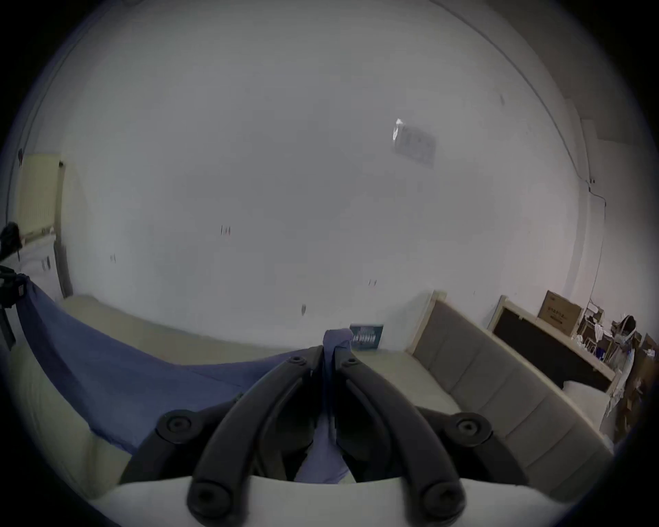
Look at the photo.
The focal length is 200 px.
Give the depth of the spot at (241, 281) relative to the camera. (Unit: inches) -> I'd say 27.3in.
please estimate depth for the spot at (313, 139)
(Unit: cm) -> 60.2cm.
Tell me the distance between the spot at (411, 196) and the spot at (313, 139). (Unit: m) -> They're about 0.448m apart.
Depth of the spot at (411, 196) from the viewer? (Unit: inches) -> 28.8in.
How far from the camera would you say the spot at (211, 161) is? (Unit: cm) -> Its depth is about 54.9cm.
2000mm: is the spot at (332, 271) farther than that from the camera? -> No
